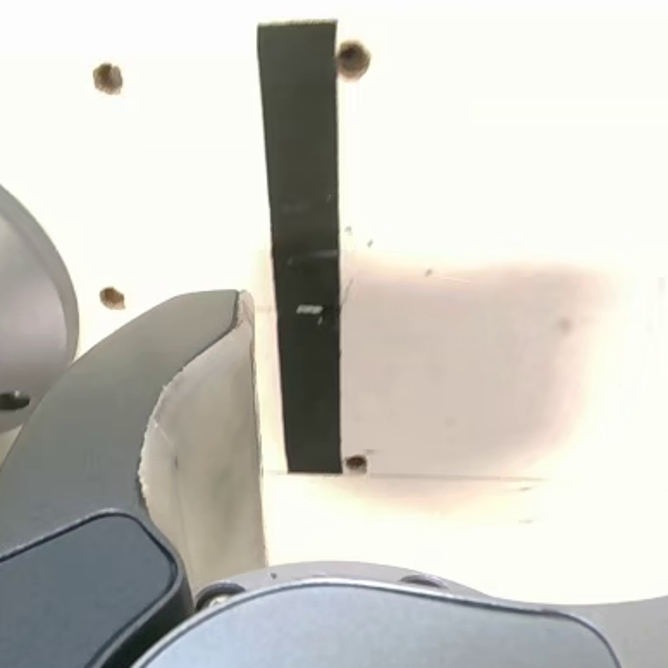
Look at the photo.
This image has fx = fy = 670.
What's the depth to the thin black strip?
Options: 6.7 inches | 10.3 inches
6.7 inches
I'd like to know the width of the thin black strip.
0.8 inches
